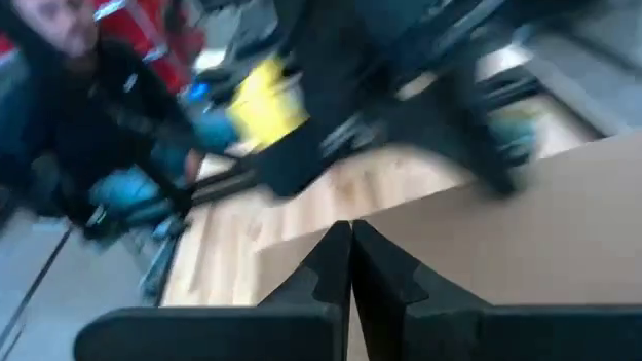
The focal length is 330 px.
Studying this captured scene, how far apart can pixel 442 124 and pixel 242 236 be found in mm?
502

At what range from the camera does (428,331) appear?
49 millimetres

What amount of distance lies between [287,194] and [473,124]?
9.9 centimetres

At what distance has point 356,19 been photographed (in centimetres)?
14.2

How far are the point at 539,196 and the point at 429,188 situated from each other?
1.127 ft

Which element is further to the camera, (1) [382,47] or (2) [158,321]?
(1) [382,47]

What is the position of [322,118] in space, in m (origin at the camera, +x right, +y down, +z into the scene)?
(0.001, -0.030, 0.161)

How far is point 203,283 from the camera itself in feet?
1.84

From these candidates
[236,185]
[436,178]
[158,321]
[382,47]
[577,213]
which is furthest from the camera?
[236,185]

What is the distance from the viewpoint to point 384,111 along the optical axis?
0.538 ft

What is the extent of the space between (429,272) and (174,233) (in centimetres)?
70.0

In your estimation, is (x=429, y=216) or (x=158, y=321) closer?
(x=158, y=321)

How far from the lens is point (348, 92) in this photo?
15.9 centimetres

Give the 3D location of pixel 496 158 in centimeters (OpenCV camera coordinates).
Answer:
(9.3, -1.1, 17.4)

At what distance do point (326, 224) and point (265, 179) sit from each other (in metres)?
0.41

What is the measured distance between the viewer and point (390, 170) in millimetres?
598

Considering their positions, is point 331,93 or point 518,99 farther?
point 518,99

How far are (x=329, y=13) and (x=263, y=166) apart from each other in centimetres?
7.4

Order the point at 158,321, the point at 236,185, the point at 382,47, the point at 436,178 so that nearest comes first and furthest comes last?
the point at 158,321 → the point at 382,47 → the point at 436,178 → the point at 236,185

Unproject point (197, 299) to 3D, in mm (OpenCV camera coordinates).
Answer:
(-201, 195, 542)

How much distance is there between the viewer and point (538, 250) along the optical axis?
0.18 meters

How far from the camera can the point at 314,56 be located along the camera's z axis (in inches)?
6.04

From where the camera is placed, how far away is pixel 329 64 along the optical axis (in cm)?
15.5
